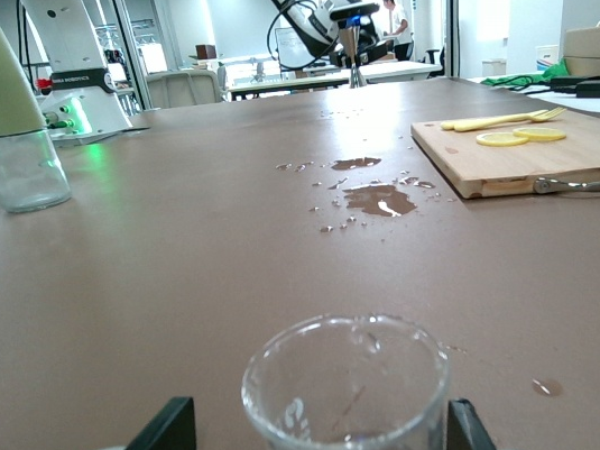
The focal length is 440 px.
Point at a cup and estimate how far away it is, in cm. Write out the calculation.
Pixel: (28, 175)
Edge pixels: (22, 134), (34, 210)
Apparent size = √((34 − 22)² + (210 − 134)²) = 77 px
Physical size ≈ 8.4 cm
Depth = focal length × physical size ÷ apparent size = 440 × 8.4 ÷ 77 = 48.0 cm
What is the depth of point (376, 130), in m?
0.75
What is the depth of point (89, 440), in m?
0.17
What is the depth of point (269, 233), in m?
0.35
